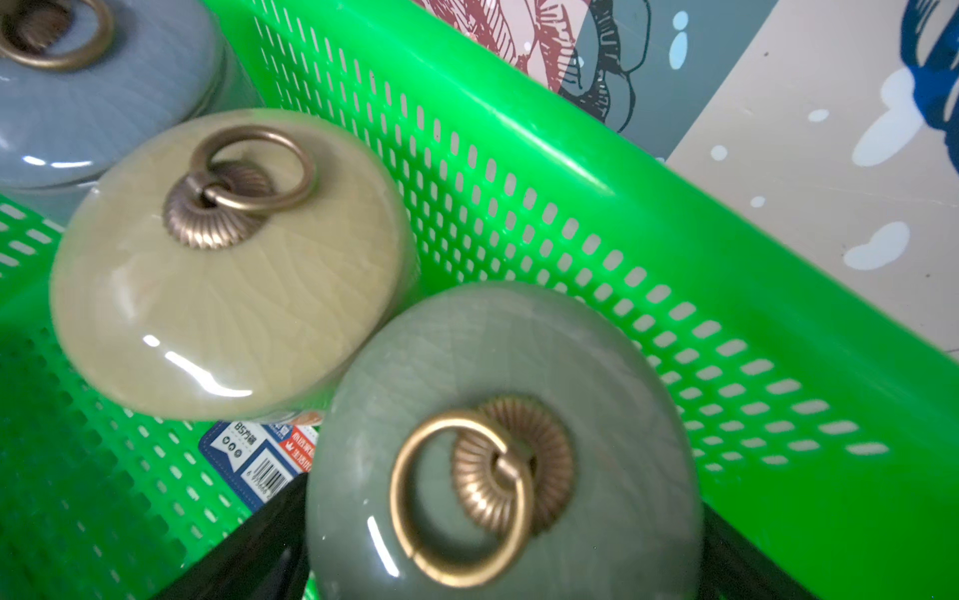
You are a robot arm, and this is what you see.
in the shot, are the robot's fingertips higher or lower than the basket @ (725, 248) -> lower
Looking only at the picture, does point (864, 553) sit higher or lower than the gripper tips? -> lower
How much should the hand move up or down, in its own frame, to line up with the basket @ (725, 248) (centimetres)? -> up: 6.1 centimeters
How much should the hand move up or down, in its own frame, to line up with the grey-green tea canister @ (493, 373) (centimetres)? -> up: 4.6 centimeters
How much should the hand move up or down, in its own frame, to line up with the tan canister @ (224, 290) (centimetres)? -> up: 5.7 centimeters
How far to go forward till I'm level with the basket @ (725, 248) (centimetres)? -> approx. 1.5 centimeters
